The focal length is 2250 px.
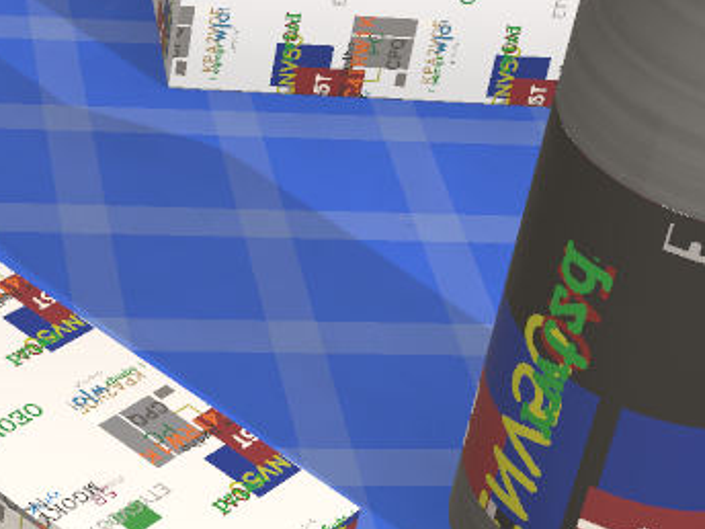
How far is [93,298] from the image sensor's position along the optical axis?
0.48 metres

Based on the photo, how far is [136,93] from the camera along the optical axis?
54.9 centimetres

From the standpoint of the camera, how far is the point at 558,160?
1.264 ft

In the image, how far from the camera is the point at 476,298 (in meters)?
0.50
